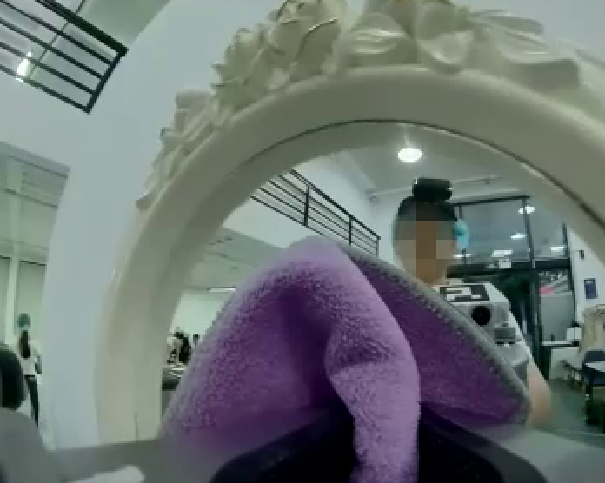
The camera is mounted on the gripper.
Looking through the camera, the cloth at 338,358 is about 8.4 cm away.
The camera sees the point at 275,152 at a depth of 19.5 cm.
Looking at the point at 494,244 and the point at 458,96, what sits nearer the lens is the point at 458,96.
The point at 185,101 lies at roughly 19.9 cm from the camera.
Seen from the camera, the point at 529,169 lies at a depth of 8.6 cm.
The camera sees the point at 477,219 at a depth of 509.2 cm.
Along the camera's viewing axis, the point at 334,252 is 10.1 cm out.
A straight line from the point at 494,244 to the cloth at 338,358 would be 629.0 cm long.
